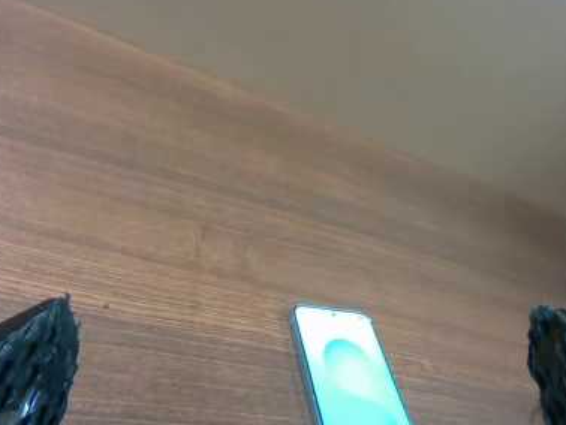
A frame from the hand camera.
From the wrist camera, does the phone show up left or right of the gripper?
right
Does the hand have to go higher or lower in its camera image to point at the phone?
down
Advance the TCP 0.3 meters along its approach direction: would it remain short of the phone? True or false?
false
